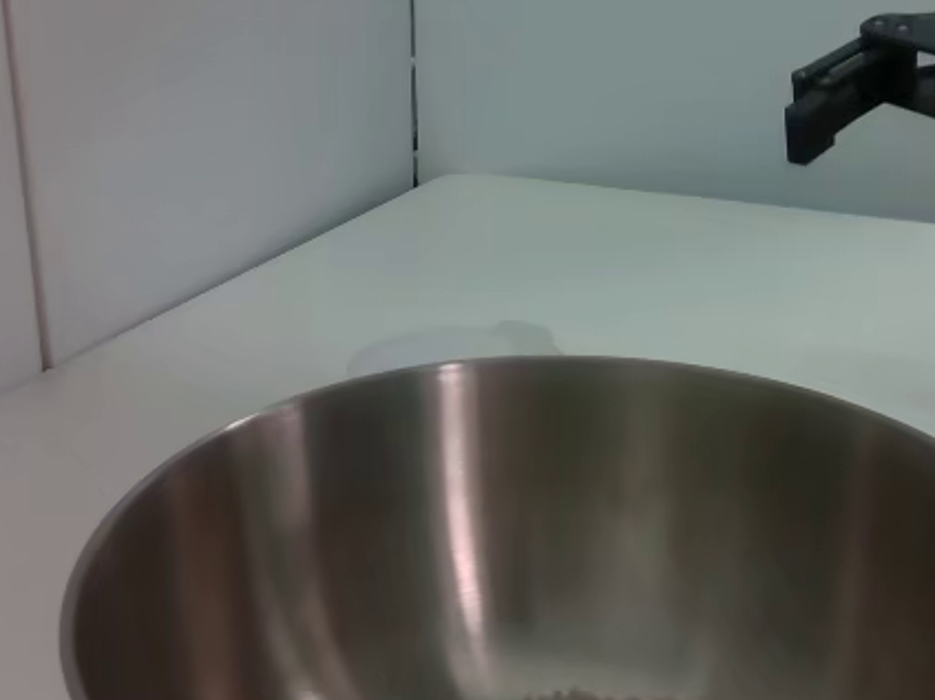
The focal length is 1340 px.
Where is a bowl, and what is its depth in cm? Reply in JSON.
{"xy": [407, 550], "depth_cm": 38.6}
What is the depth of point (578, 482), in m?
0.399
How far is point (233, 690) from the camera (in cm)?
33.5
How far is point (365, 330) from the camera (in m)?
0.677
